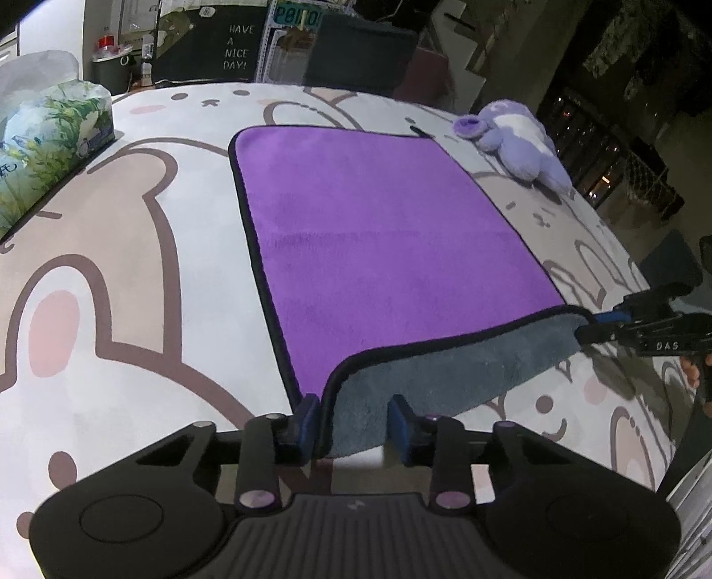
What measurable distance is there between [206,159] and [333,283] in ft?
0.61

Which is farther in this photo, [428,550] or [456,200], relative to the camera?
[456,200]

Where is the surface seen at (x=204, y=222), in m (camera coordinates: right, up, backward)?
(-0.112, 0.077, -0.220)

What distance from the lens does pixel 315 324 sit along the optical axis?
0.20 m

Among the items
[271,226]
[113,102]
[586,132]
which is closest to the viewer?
[271,226]

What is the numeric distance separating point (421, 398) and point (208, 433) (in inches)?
4.69

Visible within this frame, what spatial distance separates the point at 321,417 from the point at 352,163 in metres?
0.26

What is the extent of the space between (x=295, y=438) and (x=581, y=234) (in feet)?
1.81

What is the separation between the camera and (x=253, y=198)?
0.791 feet

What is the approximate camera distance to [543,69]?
1845mm

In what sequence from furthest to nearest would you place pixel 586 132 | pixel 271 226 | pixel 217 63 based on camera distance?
pixel 586 132
pixel 217 63
pixel 271 226

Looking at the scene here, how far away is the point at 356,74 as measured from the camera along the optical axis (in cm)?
92.3

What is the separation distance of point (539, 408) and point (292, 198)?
0.26 metres

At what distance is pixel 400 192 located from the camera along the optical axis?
0.31 meters

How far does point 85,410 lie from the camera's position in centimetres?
13.1

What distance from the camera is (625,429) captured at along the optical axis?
24.4cm

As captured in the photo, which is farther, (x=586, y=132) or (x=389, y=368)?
(x=586, y=132)

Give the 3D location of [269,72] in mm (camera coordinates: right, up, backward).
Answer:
(-487, 1435, -1439)

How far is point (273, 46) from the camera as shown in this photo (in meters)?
1.30

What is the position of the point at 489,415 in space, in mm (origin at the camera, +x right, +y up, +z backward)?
(90, -60, -206)

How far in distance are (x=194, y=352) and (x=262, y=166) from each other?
0.19 m

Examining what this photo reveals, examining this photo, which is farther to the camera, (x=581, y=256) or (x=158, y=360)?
(x=581, y=256)

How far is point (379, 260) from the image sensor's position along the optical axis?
0.799ft
